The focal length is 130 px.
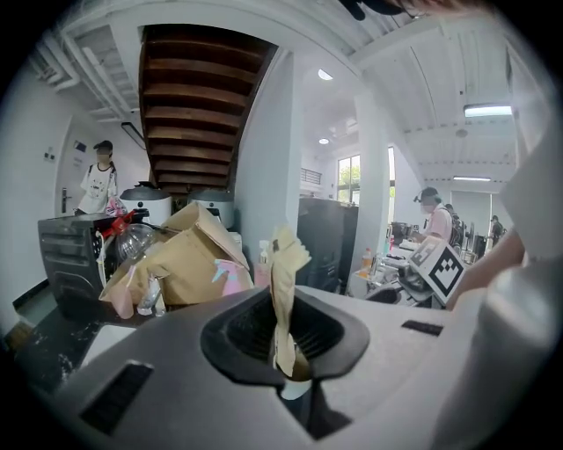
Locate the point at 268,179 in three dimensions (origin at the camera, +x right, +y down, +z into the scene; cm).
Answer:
(-9.5, -35.0, 105.9)

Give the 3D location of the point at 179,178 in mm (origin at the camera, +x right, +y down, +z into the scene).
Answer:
(-1731, -741, 1886)

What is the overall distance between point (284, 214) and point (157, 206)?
121.9 cm

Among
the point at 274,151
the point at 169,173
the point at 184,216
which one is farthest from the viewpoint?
the point at 169,173

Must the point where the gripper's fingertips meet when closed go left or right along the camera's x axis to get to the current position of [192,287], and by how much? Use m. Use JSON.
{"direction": "left", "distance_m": 0.327}

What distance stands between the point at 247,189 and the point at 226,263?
1.42m

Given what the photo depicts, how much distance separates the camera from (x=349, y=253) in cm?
134.3

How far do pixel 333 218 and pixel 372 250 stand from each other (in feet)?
1.65

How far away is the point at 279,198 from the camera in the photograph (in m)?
0.88

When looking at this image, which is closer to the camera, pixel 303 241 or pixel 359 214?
pixel 303 241

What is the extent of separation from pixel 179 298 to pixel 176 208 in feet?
7.05

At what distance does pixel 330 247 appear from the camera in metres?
1.10

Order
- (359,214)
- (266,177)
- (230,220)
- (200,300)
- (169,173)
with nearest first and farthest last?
(200,300) < (266,177) < (359,214) < (230,220) < (169,173)

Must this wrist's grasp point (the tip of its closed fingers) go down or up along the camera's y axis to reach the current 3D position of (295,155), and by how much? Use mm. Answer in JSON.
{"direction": "up", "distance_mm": 485}

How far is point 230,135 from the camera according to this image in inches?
63.34

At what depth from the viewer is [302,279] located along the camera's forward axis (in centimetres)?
101.1

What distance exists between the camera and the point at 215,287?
1.425 ft

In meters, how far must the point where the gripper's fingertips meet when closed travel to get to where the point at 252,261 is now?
1.42

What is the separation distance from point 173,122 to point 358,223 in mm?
2443

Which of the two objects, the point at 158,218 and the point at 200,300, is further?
the point at 158,218

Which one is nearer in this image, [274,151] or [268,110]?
[274,151]

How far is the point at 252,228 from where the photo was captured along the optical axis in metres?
1.44

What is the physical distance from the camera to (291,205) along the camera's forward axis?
0.82 metres

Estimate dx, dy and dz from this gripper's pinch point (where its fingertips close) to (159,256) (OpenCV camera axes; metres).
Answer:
(-0.393, 0.056, 0.220)

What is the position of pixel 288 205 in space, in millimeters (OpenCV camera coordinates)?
(54, -104, 812)

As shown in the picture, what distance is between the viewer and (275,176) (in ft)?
3.09

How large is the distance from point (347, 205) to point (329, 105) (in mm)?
1503
